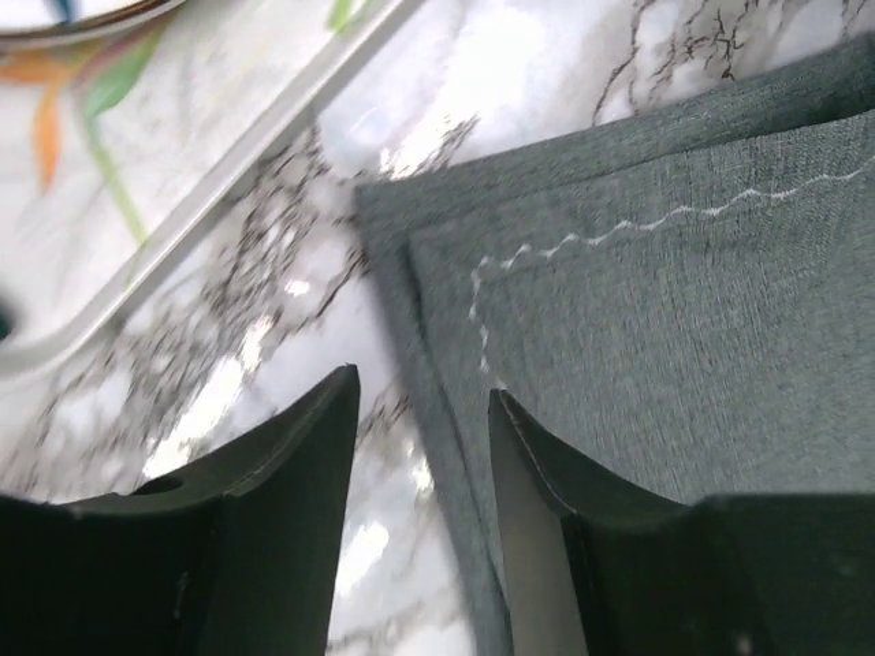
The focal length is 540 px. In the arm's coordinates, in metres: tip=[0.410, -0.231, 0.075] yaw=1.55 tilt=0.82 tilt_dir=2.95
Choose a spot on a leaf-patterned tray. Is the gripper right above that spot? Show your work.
Leaf-patterned tray: at (131, 129)
Where the gripper would land: (400, 376)
Error right in the picture ≈ -0.087 m
Error up in the picture ≈ 0.083 m
Picture right, in the arm's axes = (cos(yaw), sin(yaw)) = (cos(1.55), sin(1.55)) = (0.021, 1.000)
Picture up, in the arm's axes = (-sin(yaw), cos(yaw)) = (-1.000, 0.021)
Move = error right × picture right + error up × picture up = -0.087 × (0.021, 1.000) + 0.083 × (-1.000, 0.021) = (-0.085, -0.085) m
New position = tip + move = (0.410, -0.231) + (-0.085, -0.085) = (0.325, -0.316) m
Length of the move = √((-0.085)² + (-0.085)²) = 0.120 m
Lined up (within 0.02 m)? 0.120 ≥ 0.02, so no
